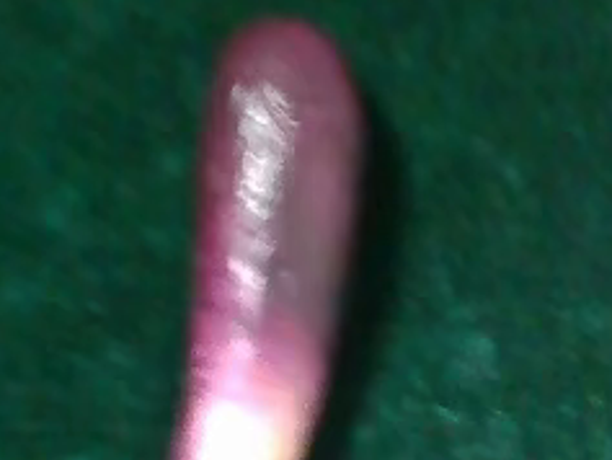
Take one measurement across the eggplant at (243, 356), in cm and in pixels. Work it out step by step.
Actual size ≈ 3.7 cm
Endpoints: (189, 350), (332, 368)
Apparent size = √((332 − 189)² + (368 − 350)²) = 144 px
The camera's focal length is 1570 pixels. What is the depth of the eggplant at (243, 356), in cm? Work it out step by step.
Distance from the camera = focal length × actual size / apparent size = 1570 × 3.7 / 144 = 40.3 cm
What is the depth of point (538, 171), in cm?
46.0
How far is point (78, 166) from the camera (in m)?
0.44
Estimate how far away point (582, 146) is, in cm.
46.4
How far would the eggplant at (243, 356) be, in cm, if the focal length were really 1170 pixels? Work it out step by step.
Distance from the camera = focal length × actual size / apparent size = 1170 × 3.7 / 144 = 30.1 cm
